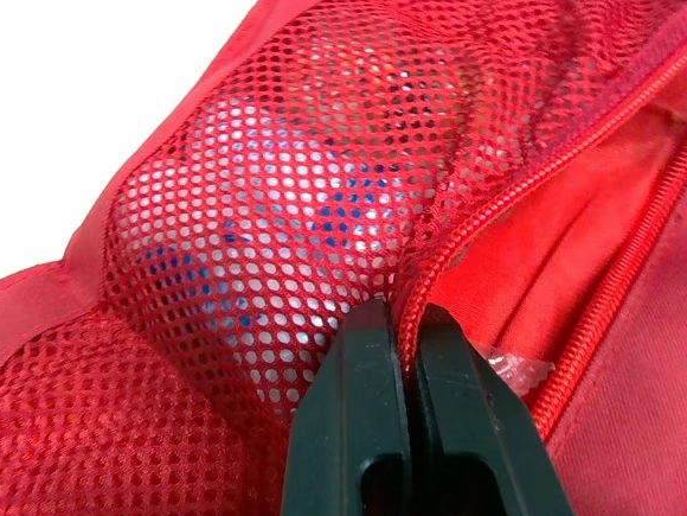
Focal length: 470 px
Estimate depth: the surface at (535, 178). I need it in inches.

I'd say 3.5 inches.

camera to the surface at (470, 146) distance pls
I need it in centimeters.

10.2 centimeters or so.

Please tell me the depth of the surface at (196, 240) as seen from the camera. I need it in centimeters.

10.1 centimeters from the camera.

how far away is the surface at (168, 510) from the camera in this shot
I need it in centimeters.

It's 8.3 centimeters away.

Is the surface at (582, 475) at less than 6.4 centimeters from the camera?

nope

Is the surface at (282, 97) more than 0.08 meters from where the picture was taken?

yep

